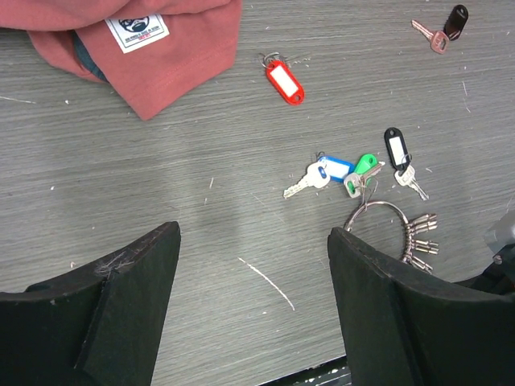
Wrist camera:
Suppose the green-tagged key at (367, 162) gets bumped rightward in the photo. Does that move it toward the centre? Answer: no
Is the green-tagged key at (367, 162) neither left of the centre nor in the exact middle of the photo? Answer: yes
